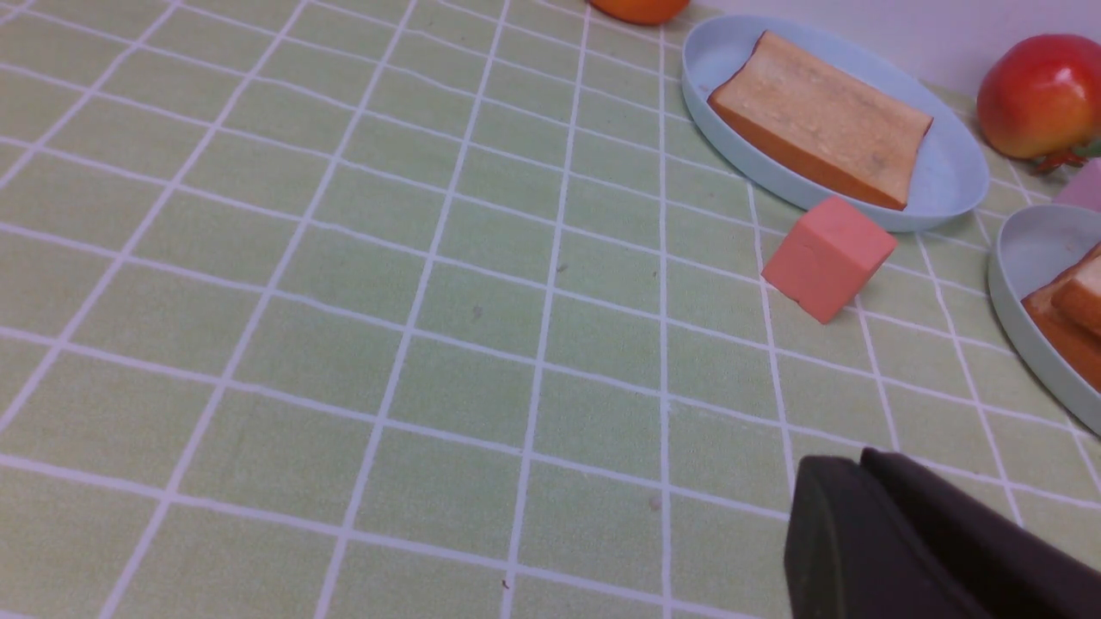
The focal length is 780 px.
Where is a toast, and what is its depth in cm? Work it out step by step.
Pixel: (839, 131)
Edge pixels: (733, 76), (913, 171)
Apparent size = √((913 − 733)² + (171 − 76)²) = 204 px
Actual size ≈ 10.8 cm
Distance from the camera = focal length × actual size ÷ apparent size = 780 × 10.8 ÷ 204 = 41.3 cm
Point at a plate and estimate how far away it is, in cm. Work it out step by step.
Pixel: (950, 183)
Edge pixels: (683, 54), (978, 202)
Apparent size = √((978 − 683)² + (202 − 54)²) = 330 px
Actual size ≈ 17.8 cm
Distance from the camera = focal length × actual size ÷ apparent size = 780 × 17.8 ÷ 330 = 42.1 cm
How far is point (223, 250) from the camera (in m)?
0.27
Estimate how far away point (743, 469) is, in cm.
26.7
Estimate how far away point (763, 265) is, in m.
0.35
